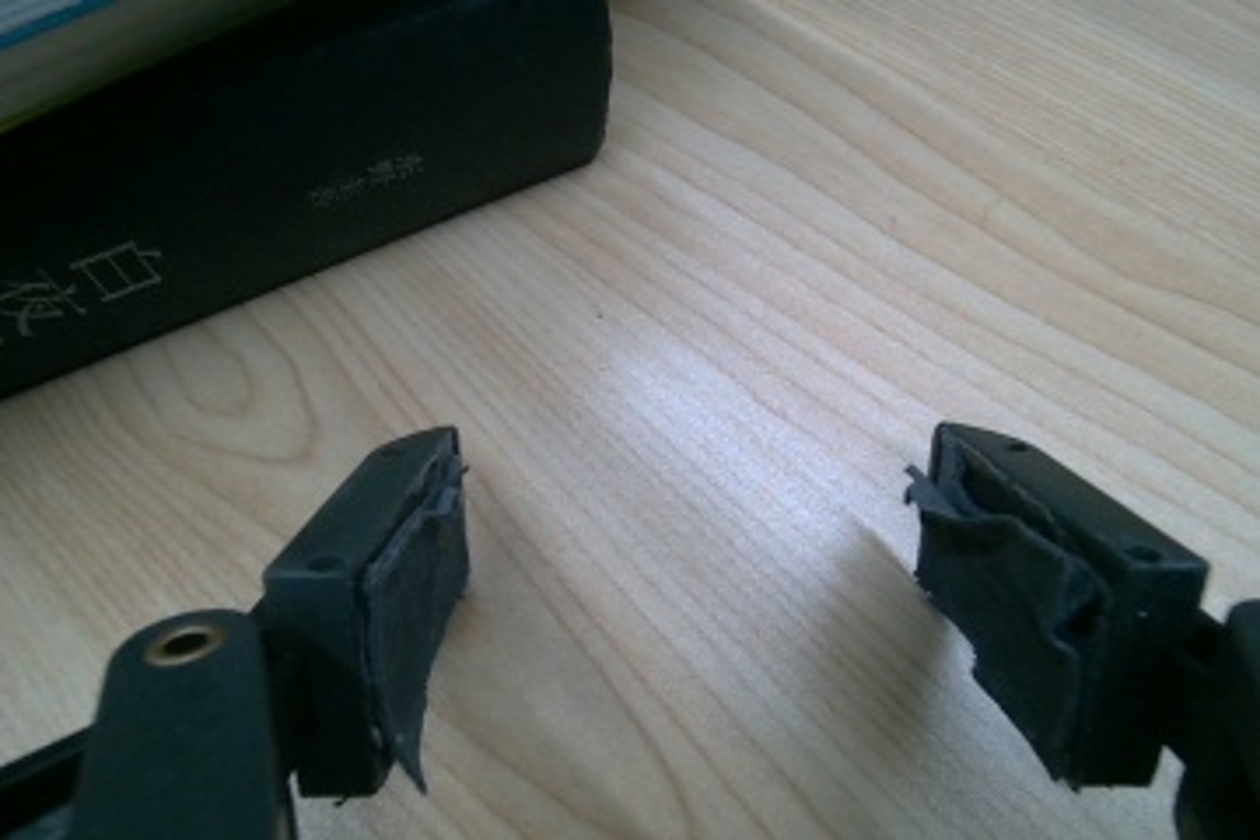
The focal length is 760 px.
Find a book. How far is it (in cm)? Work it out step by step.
Position in the image: (358, 117)
Edge pixels: (182, 53), (275, 284)
Span in pixels = sqrt((275 - 182)**2 + (284 - 53)**2) = 249 px
Actual span ~ 3.6 cm
Distance from the camera = focal length * actual span / span in pixels = 760 * 3.6 / 249 = 11.0 cm
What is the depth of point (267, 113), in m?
0.104
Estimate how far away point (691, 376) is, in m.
0.124
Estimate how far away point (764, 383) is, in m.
0.123
